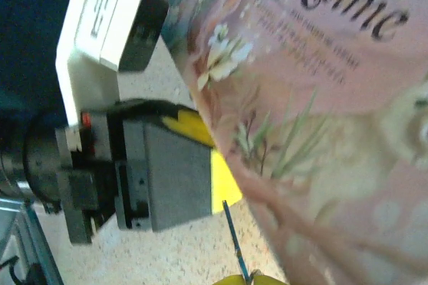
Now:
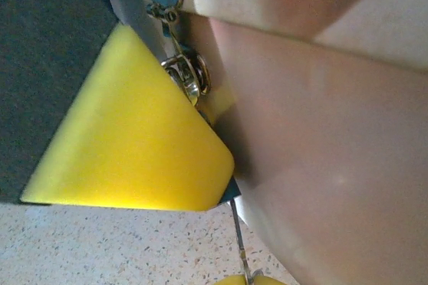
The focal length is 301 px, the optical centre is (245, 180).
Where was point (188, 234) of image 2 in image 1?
hidden
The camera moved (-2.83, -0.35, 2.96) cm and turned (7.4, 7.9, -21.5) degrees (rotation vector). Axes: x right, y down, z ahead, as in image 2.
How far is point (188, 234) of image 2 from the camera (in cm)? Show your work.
Match in image 1: hidden, so can't triangulate
Estimated depth ≈ 21.4 cm
